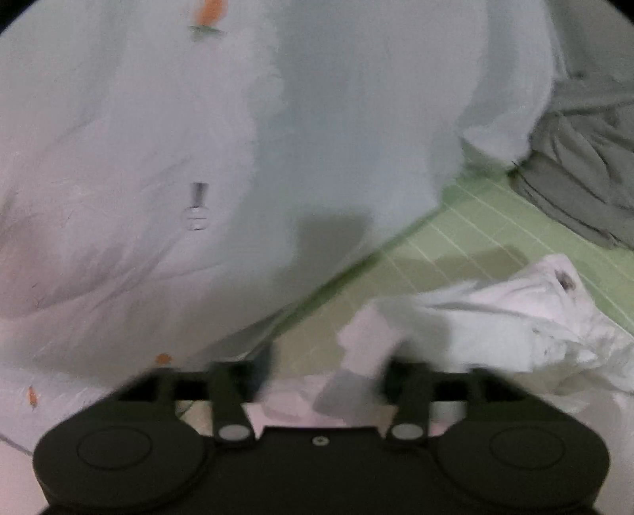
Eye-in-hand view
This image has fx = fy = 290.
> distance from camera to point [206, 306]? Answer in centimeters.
38 centimeters
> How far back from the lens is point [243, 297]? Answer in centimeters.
39 centimeters
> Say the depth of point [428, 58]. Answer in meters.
0.23 meters
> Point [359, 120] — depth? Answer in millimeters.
283 millimeters
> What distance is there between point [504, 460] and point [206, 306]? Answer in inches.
15 inches
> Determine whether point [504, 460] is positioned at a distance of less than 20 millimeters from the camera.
Nope
